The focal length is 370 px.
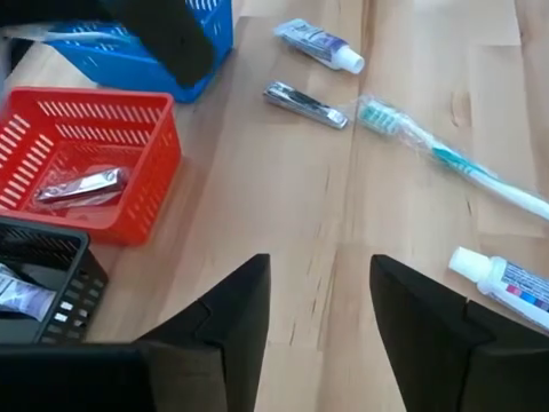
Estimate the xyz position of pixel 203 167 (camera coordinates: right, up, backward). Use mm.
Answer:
(-59, 32, -309)

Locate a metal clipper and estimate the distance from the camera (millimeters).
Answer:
(81,185), 306 millimeters

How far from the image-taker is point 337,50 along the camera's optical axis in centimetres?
32.2

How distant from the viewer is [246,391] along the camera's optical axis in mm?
77

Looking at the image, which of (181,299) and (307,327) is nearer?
(307,327)

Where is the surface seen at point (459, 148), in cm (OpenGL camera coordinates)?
(14.1, 4.4, -27.7)

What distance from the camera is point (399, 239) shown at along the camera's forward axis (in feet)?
0.82

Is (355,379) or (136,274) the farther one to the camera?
(136,274)

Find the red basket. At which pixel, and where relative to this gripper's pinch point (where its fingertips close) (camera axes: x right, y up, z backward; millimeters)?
[58,150], offset (-209, 70, -232)

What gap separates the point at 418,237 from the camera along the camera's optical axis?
248 millimetres

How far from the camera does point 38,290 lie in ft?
0.82

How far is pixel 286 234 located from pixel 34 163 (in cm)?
23.1

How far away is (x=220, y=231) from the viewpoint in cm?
27.6

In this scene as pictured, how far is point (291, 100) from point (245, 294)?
0.26m

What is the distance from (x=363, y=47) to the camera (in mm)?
350

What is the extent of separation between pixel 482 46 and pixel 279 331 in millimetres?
304

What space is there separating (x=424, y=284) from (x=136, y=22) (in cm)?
11.7

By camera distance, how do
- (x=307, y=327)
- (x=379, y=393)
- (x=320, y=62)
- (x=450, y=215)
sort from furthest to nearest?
1. (x=320, y=62)
2. (x=450, y=215)
3. (x=307, y=327)
4. (x=379, y=393)

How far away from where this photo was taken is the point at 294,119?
1.045ft
